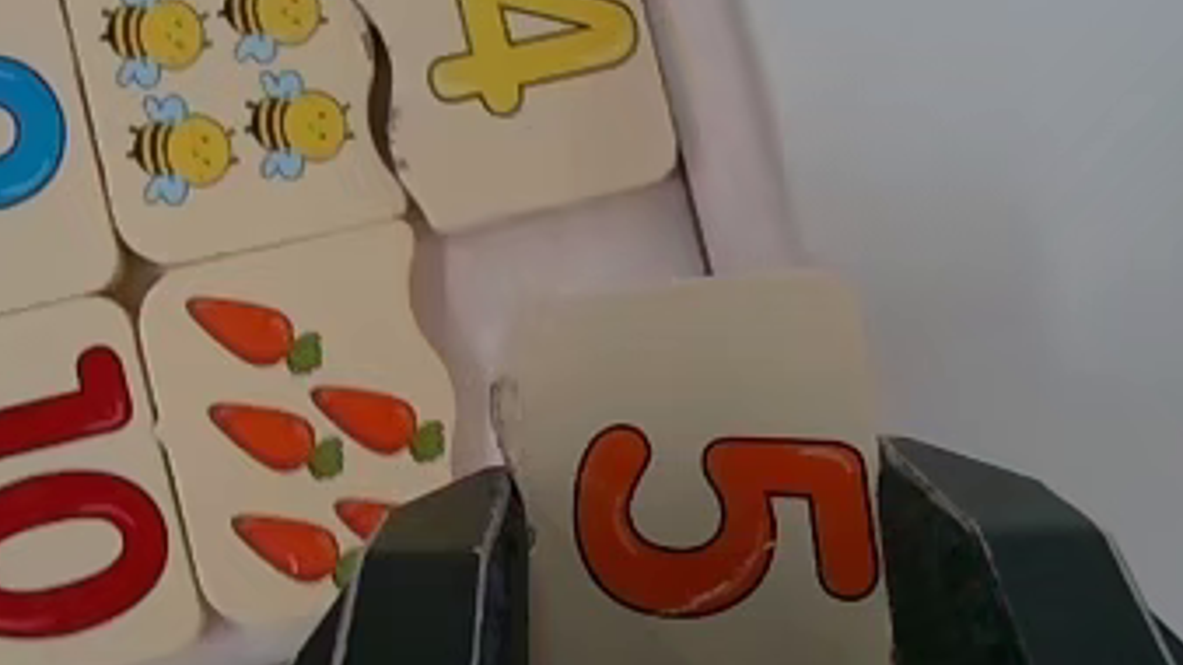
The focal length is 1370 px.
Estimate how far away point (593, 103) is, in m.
0.135
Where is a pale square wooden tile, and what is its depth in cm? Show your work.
Position in the image: (698, 516)
Endpoints: (534, 538), (875, 507)
Apparent size = sqrt((875 - 534)^2 + (538 - 507)^2) = 342 px
Real size ≈ 2.4 cm
Depth = focal length * real size / apparent size = 1370 * 2.4 / 342 = 9.6 cm
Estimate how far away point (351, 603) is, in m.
0.079
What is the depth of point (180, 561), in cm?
13.1
